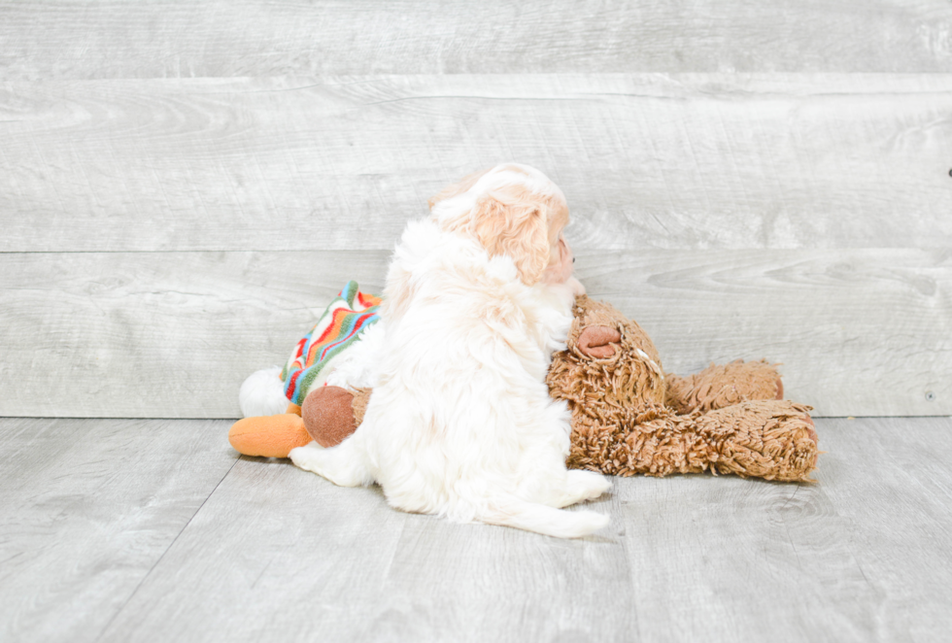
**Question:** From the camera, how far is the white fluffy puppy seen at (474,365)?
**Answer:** 78.2 cm

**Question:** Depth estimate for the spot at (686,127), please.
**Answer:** 96.9 cm

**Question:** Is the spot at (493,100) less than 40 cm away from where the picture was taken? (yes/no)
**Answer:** no

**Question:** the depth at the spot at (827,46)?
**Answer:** 96.7 cm

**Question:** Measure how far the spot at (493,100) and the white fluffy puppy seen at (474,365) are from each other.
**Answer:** 28.6 cm

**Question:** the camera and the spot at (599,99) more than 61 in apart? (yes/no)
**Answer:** no

